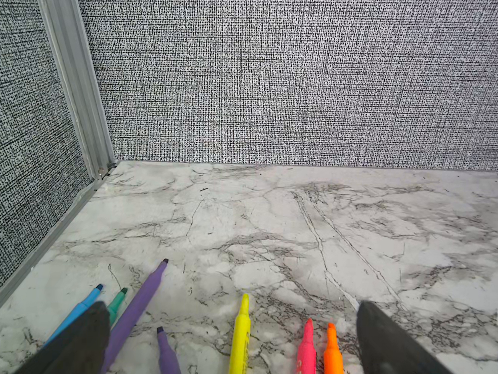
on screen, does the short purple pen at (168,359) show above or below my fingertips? The short purple pen at (168,359) appears below the fingertips in the image.
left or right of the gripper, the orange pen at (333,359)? My answer: right.
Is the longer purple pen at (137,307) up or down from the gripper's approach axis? Shift down.
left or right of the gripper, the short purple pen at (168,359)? My answer: left.
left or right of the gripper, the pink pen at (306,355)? My answer: right.
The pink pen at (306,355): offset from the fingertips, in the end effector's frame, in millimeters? Shift 64 mm right, 142 mm down and 64 mm forward.
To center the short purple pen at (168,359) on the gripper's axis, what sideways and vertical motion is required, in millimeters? Shift 52 mm left and 144 mm down.
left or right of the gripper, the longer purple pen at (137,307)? My answer: left.
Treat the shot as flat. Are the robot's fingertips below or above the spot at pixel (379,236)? The robot's fingertips appear below the spot at pixel (379,236) in the shot.
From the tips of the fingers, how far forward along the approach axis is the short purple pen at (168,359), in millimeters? Around 63 mm forward.
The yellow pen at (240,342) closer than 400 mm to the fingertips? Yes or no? Yes
